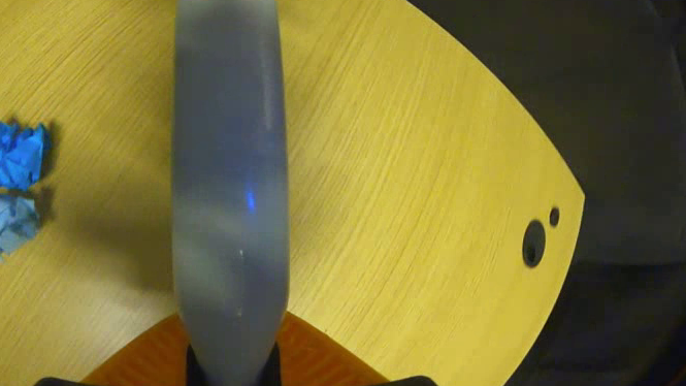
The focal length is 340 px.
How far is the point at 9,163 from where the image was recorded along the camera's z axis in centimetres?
10.4

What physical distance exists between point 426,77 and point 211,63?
21.0 cm

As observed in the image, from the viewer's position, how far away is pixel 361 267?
20.8 centimetres

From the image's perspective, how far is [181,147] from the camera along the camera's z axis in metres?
0.089

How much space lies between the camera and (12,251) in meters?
0.106

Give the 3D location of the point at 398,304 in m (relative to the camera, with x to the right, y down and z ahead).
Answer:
(0.044, 0.088, 0.221)

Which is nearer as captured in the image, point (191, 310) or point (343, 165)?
point (191, 310)

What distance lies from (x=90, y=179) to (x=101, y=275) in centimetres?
6.2

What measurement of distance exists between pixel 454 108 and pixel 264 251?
23.2 cm

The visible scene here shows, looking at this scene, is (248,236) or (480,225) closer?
(248,236)

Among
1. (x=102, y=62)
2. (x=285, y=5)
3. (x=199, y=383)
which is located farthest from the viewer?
(x=285, y=5)

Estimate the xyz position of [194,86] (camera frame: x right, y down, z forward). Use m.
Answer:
(-0.044, -0.037, 0.088)

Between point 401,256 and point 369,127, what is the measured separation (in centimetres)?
10.0

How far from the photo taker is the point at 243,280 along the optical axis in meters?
0.091

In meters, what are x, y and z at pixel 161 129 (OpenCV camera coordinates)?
(-0.099, -0.040, 0.159)

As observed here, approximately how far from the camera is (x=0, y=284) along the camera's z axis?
105mm

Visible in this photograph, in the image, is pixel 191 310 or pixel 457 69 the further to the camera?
pixel 457 69

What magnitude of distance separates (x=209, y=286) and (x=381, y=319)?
0.157 meters

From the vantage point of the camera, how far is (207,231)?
0.088 metres

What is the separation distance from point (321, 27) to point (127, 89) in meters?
0.146

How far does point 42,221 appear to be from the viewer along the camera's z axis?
123 mm

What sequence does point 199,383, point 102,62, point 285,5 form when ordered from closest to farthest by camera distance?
point 199,383 < point 102,62 < point 285,5

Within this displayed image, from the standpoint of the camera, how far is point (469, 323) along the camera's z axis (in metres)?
0.260
